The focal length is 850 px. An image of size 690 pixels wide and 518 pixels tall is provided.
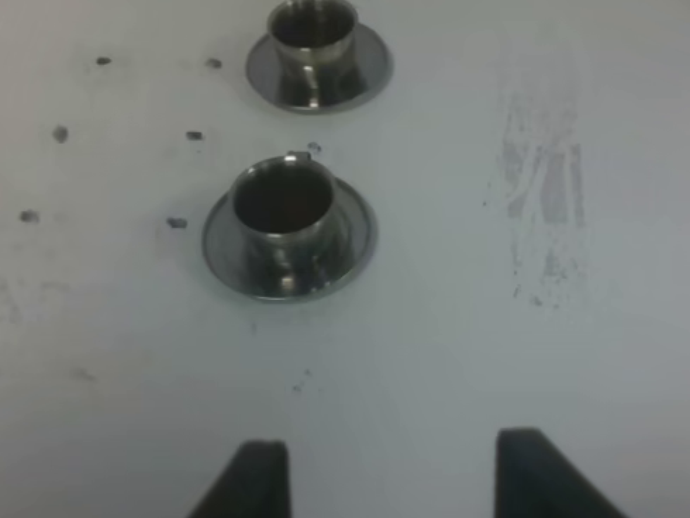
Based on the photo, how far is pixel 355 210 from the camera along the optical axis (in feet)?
1.580

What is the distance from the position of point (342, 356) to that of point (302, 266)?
0.054 meters

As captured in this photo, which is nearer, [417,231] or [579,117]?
[417,231]

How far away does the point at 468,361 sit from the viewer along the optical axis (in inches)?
16.56

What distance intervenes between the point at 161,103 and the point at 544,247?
10.58 inches

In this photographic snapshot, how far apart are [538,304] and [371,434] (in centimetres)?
11.3

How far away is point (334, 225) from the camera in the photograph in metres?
0.451

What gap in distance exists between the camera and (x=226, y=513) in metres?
0.095

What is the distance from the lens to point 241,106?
557mm

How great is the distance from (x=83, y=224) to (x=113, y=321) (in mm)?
77

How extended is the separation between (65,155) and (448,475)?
0.316 meters

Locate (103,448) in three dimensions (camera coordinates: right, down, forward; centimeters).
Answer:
(-11.5, 9.0, 40.6)

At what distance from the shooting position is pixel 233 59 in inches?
23.12

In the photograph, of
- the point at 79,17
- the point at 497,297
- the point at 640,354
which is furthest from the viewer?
the point at 79,17

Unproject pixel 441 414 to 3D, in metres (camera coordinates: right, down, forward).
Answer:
(0.046, 0.074, 0.403)

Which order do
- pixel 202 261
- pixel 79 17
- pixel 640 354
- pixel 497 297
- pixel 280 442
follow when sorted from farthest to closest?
1. pixel 79 17
2. pixel 202 261
3. pixel 497 297
4. pixel 640 354
5. pixel 280 442

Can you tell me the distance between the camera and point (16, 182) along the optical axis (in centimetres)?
52.5

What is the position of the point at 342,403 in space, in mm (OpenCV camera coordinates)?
(-1, 70, 411)

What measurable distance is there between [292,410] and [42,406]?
12.4 centimetres

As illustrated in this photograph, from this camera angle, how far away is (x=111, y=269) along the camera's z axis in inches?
18.75

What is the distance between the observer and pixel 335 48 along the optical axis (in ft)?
1.745

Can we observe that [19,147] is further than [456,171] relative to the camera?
Yes

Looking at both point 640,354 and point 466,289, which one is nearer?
point 640,354
